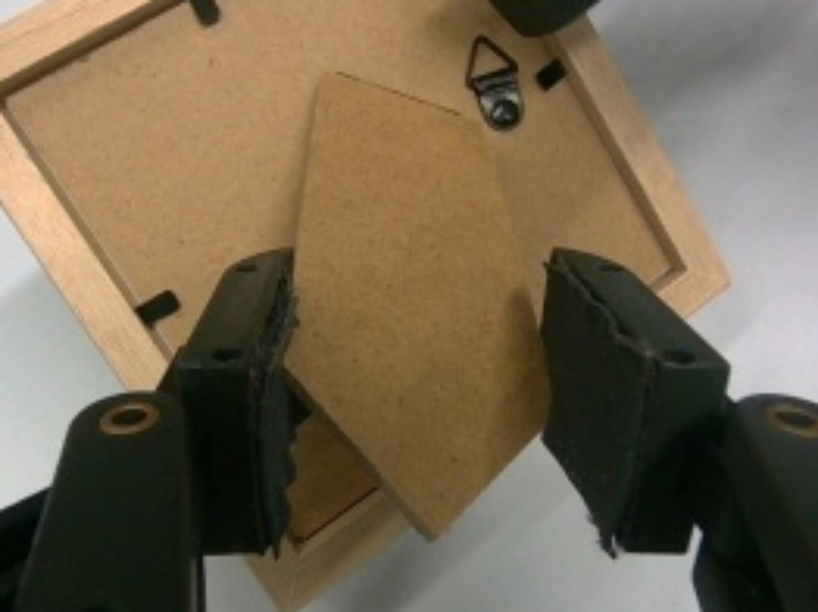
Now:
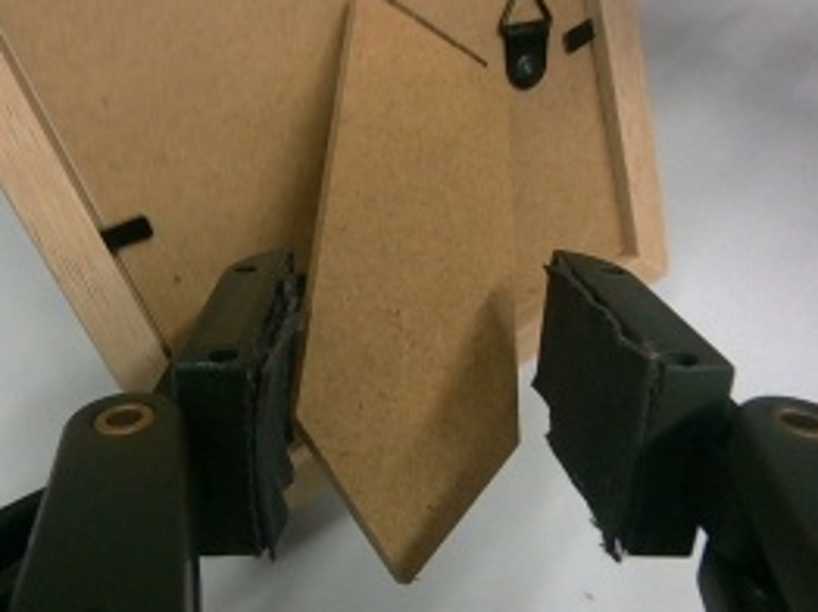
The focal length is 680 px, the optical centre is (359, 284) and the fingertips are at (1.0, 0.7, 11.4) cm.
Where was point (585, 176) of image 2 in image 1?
[600, 200]
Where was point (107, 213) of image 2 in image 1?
[140, 293]
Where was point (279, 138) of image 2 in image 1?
[278, 210]
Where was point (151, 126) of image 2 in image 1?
[167, 216]
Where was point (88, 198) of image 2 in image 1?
[123, 281]
